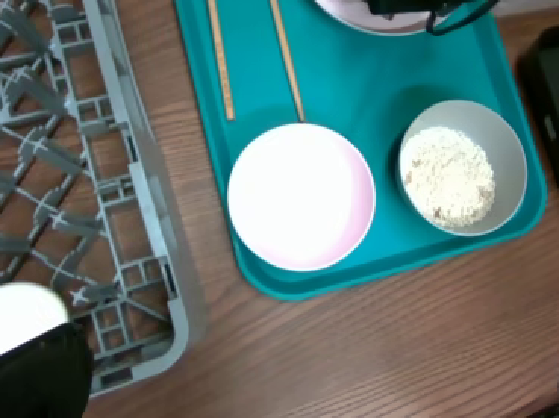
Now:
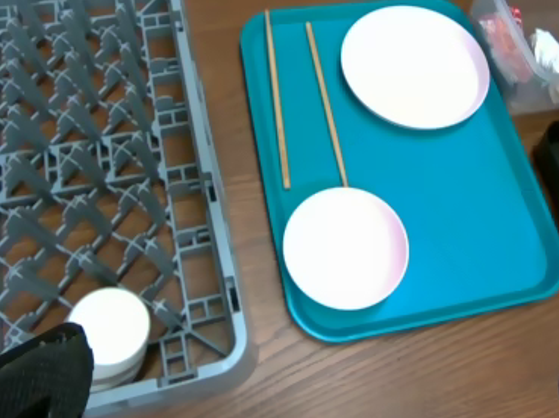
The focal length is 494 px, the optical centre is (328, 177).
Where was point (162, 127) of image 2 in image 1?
[65, 47]
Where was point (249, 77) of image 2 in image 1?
out of view
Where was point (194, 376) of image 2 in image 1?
[129, 378]
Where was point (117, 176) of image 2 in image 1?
[13, 114]
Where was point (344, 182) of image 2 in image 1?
[300, 112]
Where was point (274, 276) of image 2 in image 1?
[221, 226]
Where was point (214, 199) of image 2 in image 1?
[134, 154]
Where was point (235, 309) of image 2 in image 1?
[172, 294]
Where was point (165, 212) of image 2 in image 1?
[81, 160]
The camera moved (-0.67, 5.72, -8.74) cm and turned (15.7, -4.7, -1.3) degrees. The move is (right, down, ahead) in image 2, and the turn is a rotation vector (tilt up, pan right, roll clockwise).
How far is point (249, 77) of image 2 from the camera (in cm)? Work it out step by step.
Match in image 1: out of view, so can't triangulate
Depth by eye ≈ 57.7 cm
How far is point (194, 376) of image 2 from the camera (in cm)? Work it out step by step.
Match in image 1: (129, 378)
Lens distortion: small
With the camera's turn undone = (129, 378) rotated by (-15.7, 4.7, 1.3) degrees = (139, 545)
Disparity in y = 545 - 376 = 169 px
Pixels from centre = 545 - 177 = 368 px
Depth = (focal length * move down - pixels from centre * move ahead) / disparity = (494 * 5.72 - 368 * (-8.74)) / 169 = (2825.68 - (-3216.32)) / 169 = 6042 / 169 = 35.8 cm
